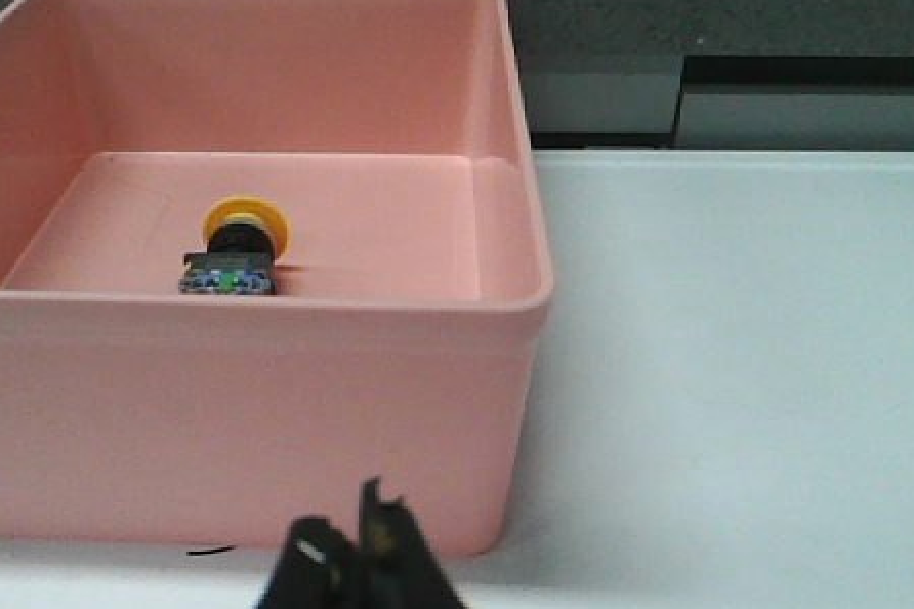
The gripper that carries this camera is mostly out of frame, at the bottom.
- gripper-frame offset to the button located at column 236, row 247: left: 4.8 cm; down: 5.3 cm; forward: 31.5 cm
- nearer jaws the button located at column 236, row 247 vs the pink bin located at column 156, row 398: pink bin
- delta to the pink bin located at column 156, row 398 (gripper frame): left: 5.5 cm; down: 5.3 cm; forward: 16.4 cm
